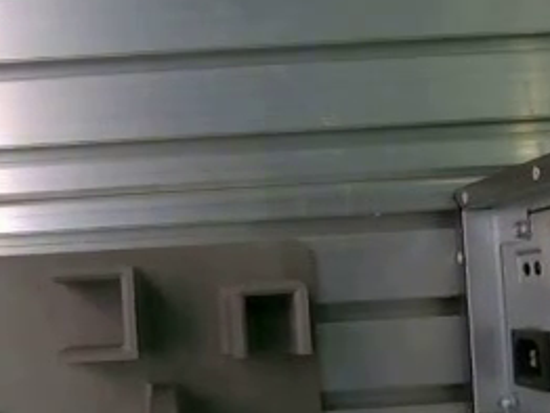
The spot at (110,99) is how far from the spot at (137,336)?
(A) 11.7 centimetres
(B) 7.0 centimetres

(A)

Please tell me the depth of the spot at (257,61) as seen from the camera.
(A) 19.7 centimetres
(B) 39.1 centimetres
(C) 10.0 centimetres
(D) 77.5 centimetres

(B)

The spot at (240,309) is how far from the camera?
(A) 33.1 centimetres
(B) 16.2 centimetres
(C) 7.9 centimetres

(A)

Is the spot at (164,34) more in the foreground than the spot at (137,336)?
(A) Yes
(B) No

(B)

